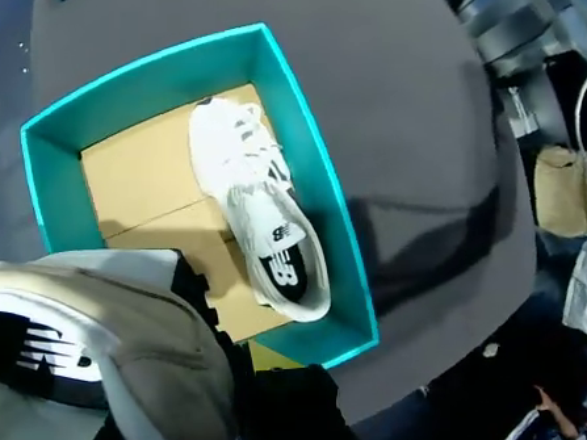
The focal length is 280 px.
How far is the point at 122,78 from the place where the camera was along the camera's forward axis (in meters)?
0.223

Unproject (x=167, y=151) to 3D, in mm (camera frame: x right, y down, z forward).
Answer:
(-171, -98, 350)

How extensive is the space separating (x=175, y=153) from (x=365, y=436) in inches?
70.87

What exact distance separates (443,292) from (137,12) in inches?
29.72

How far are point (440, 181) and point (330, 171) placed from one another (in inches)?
12.18

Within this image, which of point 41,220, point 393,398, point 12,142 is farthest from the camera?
point 393,398

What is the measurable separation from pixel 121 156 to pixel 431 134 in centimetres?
51.6

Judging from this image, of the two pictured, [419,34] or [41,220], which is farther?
[419,34]

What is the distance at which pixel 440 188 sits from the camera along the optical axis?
45.5 cm

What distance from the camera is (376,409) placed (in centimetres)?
44.3

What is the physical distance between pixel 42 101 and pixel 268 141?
40.6cm

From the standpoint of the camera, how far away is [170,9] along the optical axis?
35.0 centimetres

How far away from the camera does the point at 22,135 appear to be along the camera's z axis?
18.5 centimetres

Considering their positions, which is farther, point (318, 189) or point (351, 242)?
point (318, 189)

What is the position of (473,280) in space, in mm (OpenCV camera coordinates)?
(383, 112, 481)

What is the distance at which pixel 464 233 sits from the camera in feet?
1.546

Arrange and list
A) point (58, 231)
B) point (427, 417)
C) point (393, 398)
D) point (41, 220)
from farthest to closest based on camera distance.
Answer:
point (427, 417)
point (393, 398)
point (58, 231)
point (41, 220)

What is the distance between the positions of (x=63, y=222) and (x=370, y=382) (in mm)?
542

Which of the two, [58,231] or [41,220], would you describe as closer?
[41,220]

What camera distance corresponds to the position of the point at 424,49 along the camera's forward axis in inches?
18.08

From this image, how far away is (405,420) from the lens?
4.404 ft

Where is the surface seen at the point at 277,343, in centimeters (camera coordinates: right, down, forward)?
(-1.6, 16.1, 34.0)

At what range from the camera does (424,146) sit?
1.469 ft
